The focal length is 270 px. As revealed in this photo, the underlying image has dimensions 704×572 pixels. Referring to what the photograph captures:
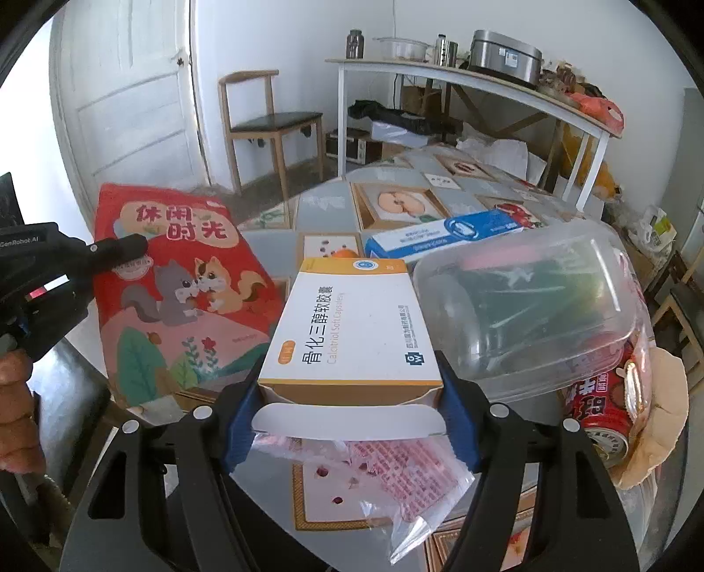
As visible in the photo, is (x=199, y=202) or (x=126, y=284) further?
(x=199, y=202)

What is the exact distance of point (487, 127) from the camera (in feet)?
4.712

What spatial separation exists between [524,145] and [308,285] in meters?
1.547

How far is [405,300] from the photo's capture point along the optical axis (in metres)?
0.132

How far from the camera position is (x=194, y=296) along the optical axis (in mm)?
158

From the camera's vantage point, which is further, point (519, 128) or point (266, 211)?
point (519, 128)

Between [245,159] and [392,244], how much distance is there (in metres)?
1.508

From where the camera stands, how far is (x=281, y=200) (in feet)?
4.487

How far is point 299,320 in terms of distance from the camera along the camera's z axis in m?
0.118

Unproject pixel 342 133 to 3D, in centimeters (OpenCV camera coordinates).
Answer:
(-3.3, -78.2, 118.3)

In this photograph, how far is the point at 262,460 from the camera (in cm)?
13.5

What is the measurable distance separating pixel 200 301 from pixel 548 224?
1.697ft

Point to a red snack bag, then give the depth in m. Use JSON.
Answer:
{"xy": [176, 291], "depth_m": 0.151}

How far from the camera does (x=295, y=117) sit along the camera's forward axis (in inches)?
46.23

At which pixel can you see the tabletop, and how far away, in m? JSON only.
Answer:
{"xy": [335, 502], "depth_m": 0.120}

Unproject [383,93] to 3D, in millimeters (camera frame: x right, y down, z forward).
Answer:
(251, -1410, 1551)

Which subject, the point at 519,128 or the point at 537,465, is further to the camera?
the point at 519,128

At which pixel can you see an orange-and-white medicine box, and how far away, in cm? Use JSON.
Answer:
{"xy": [352, 326], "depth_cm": 11.6}

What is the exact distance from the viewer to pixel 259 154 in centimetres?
145.2

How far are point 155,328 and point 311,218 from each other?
9.03 inches
